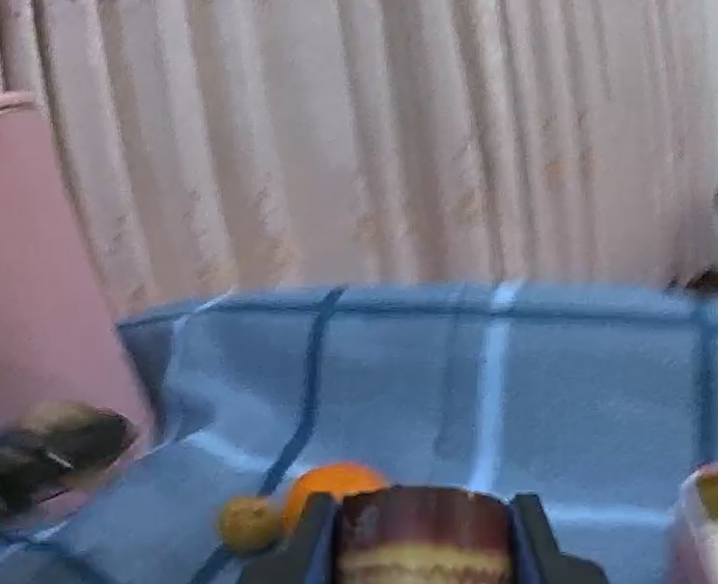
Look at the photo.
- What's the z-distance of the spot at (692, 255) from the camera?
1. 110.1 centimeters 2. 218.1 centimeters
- 2
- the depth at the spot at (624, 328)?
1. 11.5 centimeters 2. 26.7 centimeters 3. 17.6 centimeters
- 2
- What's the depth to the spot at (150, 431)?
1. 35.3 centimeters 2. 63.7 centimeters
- 1
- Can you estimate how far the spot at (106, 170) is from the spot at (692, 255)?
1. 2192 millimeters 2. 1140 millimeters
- 1
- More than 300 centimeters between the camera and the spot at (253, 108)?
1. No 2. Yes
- 1
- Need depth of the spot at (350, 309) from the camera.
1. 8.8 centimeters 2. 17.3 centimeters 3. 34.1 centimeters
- 3
